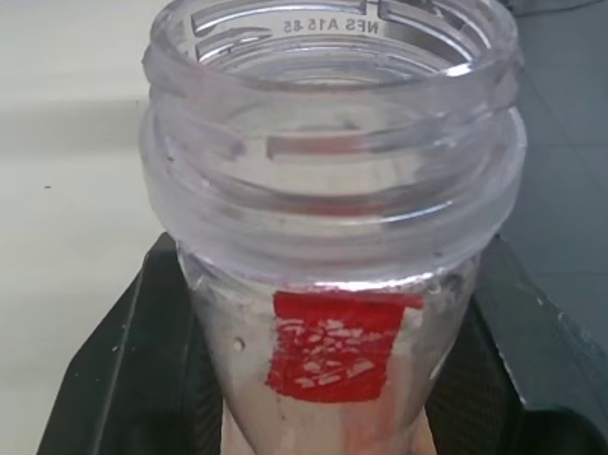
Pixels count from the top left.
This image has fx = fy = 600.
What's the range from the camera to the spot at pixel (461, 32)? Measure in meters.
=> 0.065 m or so.
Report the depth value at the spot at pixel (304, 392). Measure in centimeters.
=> I'd say 6.4 cm.
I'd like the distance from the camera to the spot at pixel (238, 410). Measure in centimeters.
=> It's roughly 7.1 cm from the lens.
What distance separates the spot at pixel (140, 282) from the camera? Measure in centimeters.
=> Roughly 6.9 cm from the viewpoint.
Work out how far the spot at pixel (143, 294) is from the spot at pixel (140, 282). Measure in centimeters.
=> roughly 0.2 cm
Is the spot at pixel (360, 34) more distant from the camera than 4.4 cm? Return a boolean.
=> True
